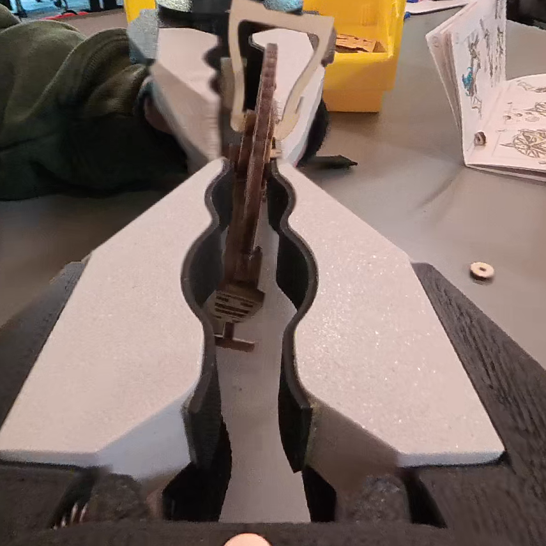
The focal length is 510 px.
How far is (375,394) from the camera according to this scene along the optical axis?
0.245 feet

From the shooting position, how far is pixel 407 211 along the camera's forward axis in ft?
0.985

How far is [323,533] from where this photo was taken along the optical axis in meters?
0.057

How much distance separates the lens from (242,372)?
0.219m

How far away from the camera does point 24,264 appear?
0.913 ft

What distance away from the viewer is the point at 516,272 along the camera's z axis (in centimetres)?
25.7
